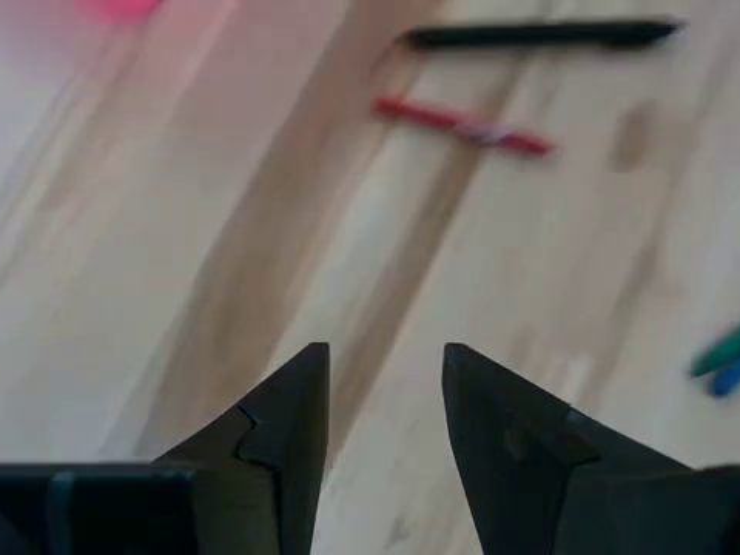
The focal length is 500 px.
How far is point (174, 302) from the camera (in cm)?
20.4
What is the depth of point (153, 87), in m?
0.213
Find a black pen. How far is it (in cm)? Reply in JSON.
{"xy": [628, 33], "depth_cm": 24.3}
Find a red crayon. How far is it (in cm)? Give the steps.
Pixel: (487, 133)
Endpoints: (377, 102), (549, 151)
Apparent span = √((549 − 377)² + (151 − 102)²) = 179 px
Actual span ≈ 8.4 cm
Distance from the camera = focal length × actual span ÷ apparent span = 500 × 8.4 ÷ 179 = 23.5 cm
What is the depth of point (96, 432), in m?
0.195
